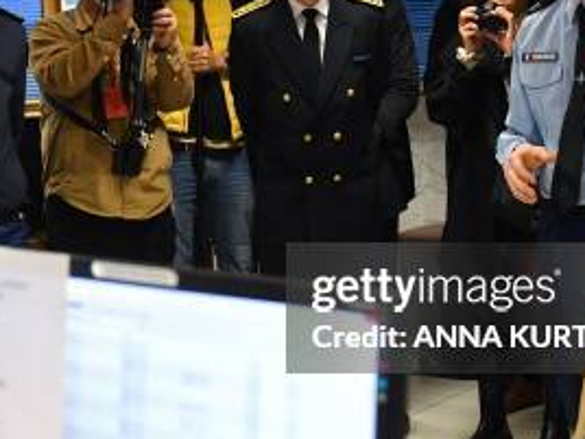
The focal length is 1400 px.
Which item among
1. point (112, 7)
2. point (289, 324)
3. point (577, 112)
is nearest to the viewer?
point (289, 324)

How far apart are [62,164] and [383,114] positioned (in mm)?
982

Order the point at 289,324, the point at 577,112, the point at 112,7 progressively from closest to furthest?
the point at 289,324 < the point at 577,112 < the point at 112,7

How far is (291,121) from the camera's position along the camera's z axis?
412cm

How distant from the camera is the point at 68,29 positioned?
4.05 meters

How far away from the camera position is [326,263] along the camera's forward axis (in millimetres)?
4200

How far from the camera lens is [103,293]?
4.10 feet

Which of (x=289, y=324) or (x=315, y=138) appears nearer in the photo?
(x=289, y=324)

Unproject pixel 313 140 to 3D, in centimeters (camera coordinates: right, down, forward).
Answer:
(6, -23, 413)

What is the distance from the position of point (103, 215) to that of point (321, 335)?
2833mm

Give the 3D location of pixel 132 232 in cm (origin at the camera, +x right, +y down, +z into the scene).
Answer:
(-46, 4, 400)

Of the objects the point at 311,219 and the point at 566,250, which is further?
the point at 311,219

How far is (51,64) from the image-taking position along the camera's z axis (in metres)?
3.93

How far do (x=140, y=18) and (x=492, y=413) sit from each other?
5.34ft

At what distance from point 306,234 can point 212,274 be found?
9.72 feet

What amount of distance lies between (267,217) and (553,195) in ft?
4.93

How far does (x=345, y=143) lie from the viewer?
4.14 meters

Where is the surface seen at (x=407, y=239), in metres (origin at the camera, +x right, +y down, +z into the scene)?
(0.47, 0.08, 5.85)

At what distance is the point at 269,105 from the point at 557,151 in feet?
4.92

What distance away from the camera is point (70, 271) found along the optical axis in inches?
50.2

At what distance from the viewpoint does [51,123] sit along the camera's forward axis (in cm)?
403

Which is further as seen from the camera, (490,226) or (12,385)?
(490,226)

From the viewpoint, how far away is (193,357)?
1.19 m
